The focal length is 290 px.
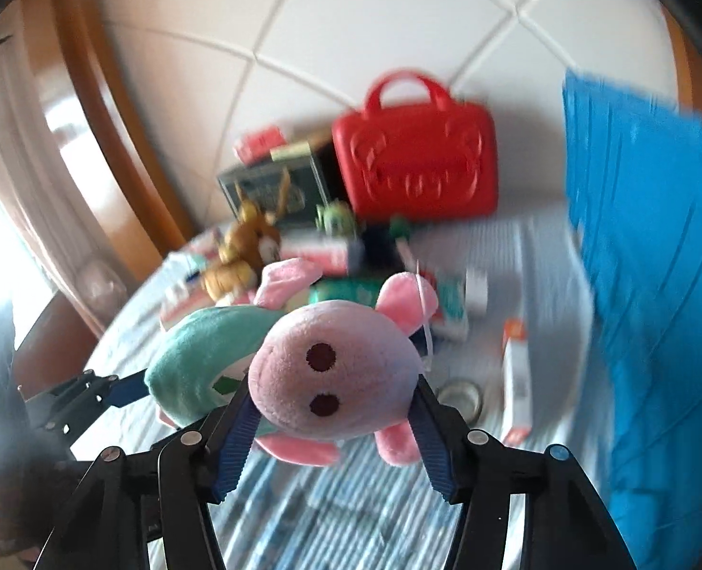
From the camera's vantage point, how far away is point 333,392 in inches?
3.75

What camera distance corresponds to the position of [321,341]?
96mm

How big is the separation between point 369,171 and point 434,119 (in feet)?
0.467

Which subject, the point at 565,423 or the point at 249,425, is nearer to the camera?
the point at 249,425

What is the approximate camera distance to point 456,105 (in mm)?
397

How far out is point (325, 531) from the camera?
0.672 ft

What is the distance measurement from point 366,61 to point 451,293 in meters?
0.522

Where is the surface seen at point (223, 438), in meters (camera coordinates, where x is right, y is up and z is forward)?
(-0.036, -0.044, 0.069)

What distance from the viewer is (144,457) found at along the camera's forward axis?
58 millimetres

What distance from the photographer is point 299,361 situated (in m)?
0.095

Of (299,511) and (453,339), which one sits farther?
(453,339)

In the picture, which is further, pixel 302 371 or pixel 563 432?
pixel 563 432

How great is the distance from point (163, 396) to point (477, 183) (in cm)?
52.7

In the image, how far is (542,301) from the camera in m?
0.346

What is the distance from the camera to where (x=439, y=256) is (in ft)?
1.515

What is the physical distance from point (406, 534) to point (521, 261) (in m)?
0.404

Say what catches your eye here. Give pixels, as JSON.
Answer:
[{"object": "blue container", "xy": [646, 273]}]

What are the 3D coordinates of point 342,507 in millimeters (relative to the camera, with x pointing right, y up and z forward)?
(-5, -212, 222)
